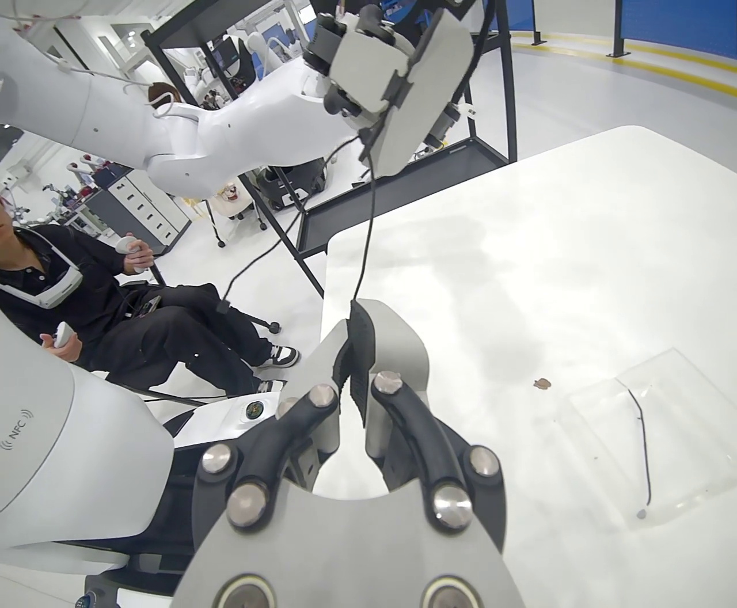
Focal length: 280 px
### Which is nearer to us in this shot, the grey drawer cabinet at column 138, row 214 or the surface at column 437, row 257?
The surface at column 437, row 257

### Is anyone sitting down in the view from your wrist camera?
Yes, one person is.

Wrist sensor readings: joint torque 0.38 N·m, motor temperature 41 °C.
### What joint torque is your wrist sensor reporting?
The reported joint torque is 0.38 N·m.

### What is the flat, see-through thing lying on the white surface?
It looks like a shallow clear plastic tray or sheet.

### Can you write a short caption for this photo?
A robot gripper reaches over a white table in a busy lab while a seated person in black holds white controllers.

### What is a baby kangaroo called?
A joey.

